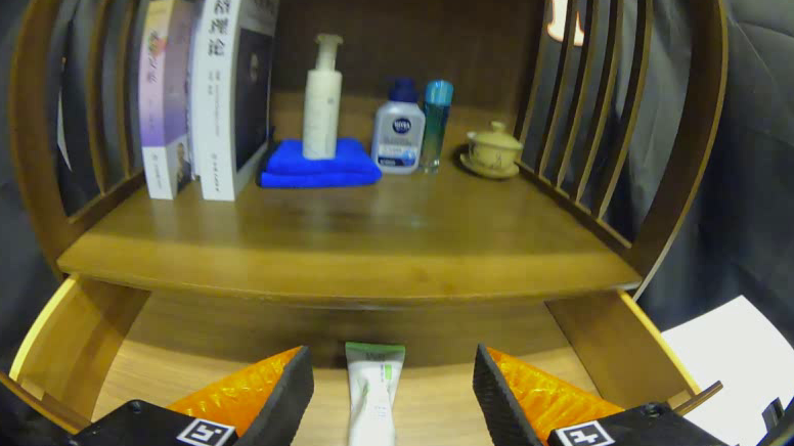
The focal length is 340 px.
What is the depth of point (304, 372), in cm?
12.9
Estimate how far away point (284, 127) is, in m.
0.473
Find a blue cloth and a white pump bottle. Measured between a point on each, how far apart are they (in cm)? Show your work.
Blue cloth: pixel (293, 170), depth ≈ 34.8 cm
White pump bottle: pixel (324, 78), depth ≈ 35.8 cm
Offset across the image ≈ 13.4 cm
Depth offset = 35.8 − 34.8 = 1.0 cm
Distance = √(offset across the image² + depth offset²) = √(13.4² + 1.0²) = 13.4 cm
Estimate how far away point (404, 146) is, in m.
0.411
